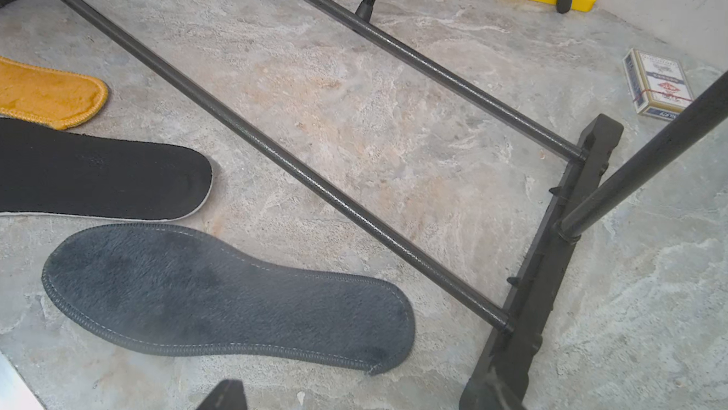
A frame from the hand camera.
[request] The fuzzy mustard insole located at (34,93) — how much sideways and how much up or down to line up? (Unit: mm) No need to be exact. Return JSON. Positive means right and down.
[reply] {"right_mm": -289, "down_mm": -9}
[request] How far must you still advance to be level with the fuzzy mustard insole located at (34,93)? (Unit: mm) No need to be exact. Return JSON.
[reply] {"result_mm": 261}
